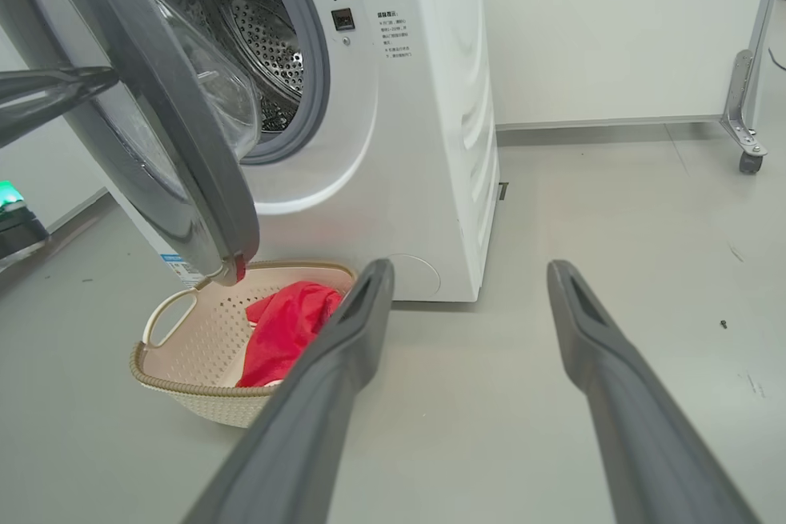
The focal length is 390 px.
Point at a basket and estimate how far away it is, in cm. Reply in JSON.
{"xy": [206, 331], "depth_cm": 61.0}
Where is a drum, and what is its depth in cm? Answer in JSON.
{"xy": [262, 36], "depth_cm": 72.6}
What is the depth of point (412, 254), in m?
0.590
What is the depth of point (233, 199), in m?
0.286
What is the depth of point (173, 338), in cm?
55.7
